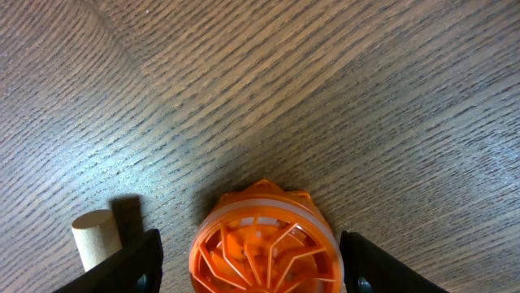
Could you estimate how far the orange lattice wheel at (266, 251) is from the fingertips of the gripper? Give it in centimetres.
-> 1.3 cm
